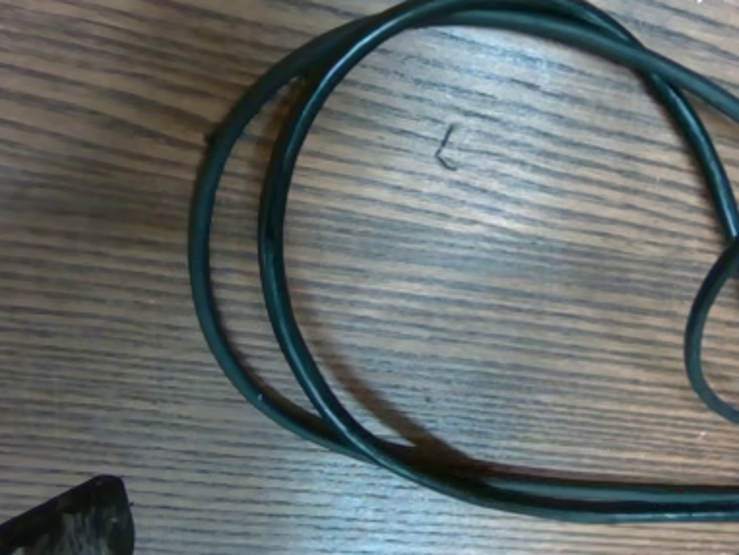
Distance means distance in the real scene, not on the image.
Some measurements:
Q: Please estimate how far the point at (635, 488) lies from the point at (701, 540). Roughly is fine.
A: Around 3 centimetres.
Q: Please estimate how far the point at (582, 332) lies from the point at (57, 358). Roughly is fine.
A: Around 12 centimetres.
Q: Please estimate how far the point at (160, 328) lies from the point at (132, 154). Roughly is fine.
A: Around 4 centimetres.
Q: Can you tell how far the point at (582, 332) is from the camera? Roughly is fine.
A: Around 15 centimetres.
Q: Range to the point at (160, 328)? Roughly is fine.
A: Around 14 centimetres.
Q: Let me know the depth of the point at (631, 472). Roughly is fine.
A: Around 16 centimetres.
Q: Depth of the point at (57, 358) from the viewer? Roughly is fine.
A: Around 15 centimetres.
